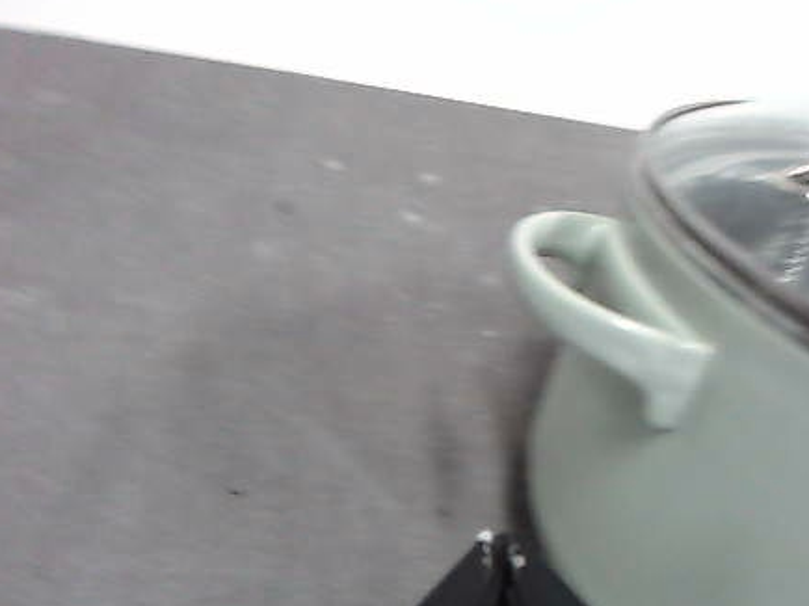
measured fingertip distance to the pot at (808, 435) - 3 inches
